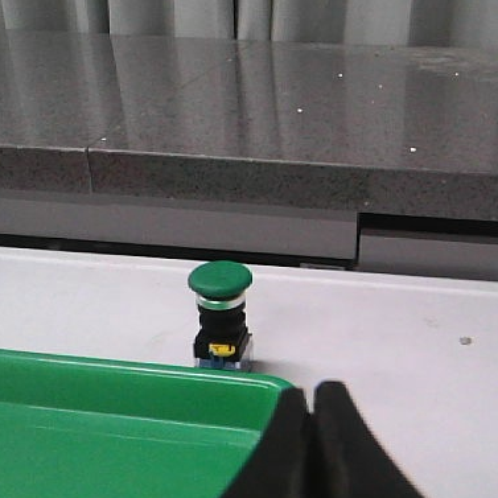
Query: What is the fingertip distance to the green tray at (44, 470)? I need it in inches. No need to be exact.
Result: Distance is 11 inches.
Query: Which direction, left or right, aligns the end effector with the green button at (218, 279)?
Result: For the green button at (218, 279), it's left.
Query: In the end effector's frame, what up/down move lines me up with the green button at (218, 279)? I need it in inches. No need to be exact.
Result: It's 3 inches down.
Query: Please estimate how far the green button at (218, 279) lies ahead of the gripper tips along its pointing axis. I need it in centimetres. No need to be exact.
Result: Around 26 centimetres forward.
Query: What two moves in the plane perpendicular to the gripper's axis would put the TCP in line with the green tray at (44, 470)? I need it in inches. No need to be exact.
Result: You'd move 6 inches left and 6 inches down.
